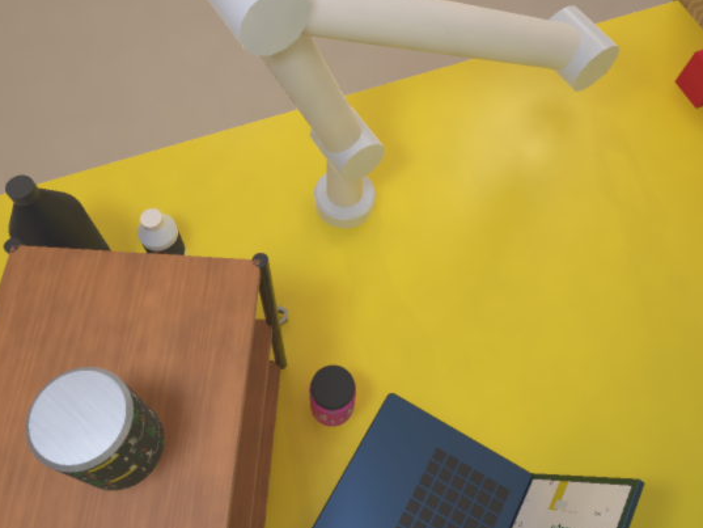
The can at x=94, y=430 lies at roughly 46 centimetres from the camera.
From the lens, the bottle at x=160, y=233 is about 93 centimetres away.
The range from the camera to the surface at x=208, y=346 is 60 centimetres.
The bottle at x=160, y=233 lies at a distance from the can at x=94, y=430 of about 51 centimetres.
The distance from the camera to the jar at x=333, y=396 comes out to 83 centimetres.
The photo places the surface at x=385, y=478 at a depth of 88 centimetres.
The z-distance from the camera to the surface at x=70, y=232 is 76 centimetres.
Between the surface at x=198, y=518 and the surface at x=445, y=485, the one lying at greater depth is the surface at x=445, y=485.
